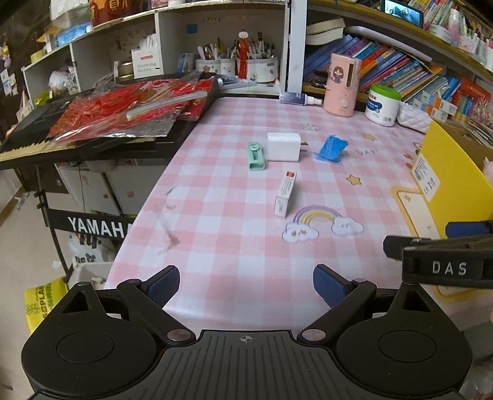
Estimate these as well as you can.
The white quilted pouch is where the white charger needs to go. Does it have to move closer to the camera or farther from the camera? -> farther
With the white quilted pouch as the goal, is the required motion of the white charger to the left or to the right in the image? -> right
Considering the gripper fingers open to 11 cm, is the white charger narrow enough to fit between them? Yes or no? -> yes
